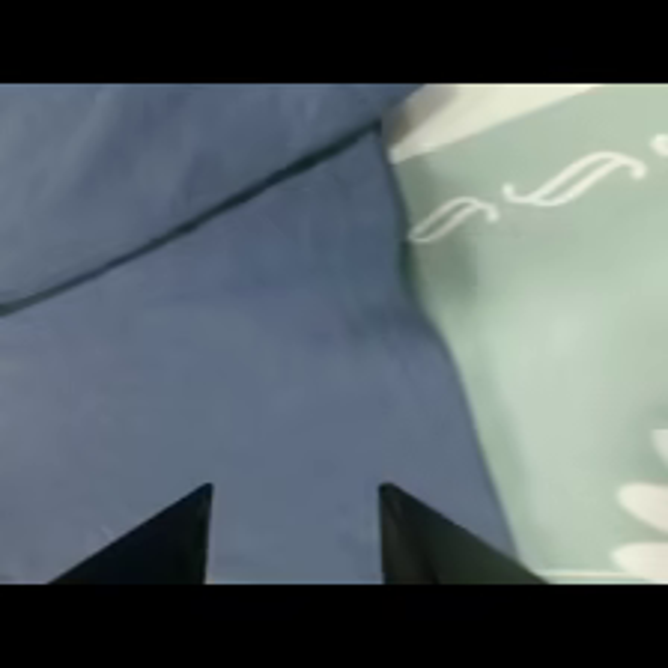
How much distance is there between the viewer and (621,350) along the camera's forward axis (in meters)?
0.18

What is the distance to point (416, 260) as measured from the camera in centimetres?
20.0

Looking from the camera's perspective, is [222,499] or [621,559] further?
[222,499]

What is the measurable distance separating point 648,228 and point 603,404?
0.159 ft

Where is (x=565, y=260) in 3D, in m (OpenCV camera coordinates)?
(0.071, -0.029, 0.177)

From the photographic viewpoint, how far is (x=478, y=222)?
18.6 centimetres

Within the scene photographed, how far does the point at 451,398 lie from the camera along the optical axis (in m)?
0.21

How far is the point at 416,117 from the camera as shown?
18.5 cm

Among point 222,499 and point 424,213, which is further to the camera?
point 222,499

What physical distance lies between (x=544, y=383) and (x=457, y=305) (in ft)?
0.11

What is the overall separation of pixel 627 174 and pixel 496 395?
0.227 ft

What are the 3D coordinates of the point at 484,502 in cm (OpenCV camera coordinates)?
(6.3, 4.3, 22.2)

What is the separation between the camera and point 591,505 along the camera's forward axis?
20.2 cm

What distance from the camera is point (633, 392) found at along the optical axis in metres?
0.18

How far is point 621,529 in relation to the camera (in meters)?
0.20

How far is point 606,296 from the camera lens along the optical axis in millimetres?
175

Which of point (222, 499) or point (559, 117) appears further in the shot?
point (222, 499)

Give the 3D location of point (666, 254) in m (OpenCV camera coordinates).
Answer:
(0.090, -0.028, 0.165)

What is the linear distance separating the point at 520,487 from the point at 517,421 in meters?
0.02

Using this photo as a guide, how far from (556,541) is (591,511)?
0.055ft

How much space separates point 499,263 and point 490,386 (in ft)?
0.12
